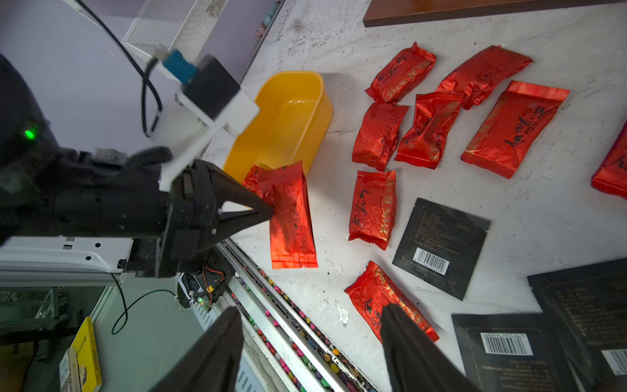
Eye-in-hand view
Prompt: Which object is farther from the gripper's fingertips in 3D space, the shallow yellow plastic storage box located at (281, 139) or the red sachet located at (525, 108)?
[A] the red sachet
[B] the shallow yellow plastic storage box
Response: B

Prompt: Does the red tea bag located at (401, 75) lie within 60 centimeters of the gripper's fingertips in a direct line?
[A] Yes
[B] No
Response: A

